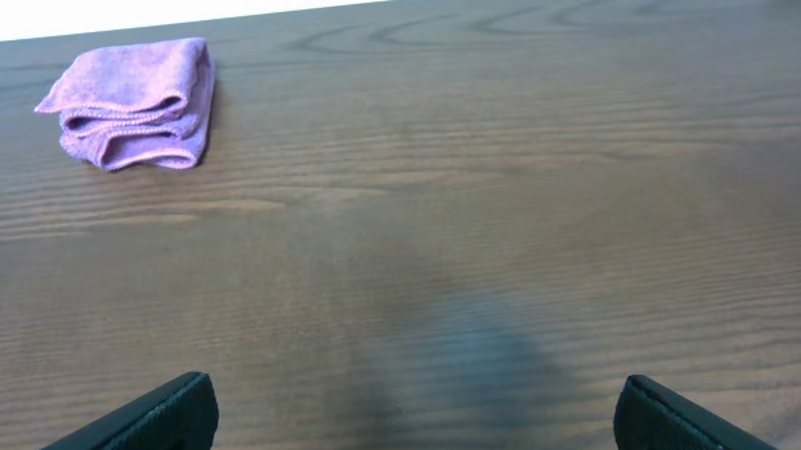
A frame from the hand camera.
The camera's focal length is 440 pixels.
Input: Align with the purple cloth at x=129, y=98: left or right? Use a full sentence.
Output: To line up with the purple cloth, the gripper must shift left.
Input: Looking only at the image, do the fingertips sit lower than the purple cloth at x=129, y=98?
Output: Yes.
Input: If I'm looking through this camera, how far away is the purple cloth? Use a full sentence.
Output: Along the camera's viewing axis, the purple cloth is 330 millimeters out.
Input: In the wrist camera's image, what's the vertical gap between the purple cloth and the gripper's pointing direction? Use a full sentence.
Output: On the wrist cam picture, the purple cloth is away from where the fingers aim, vertically, by 26 millimeters up.
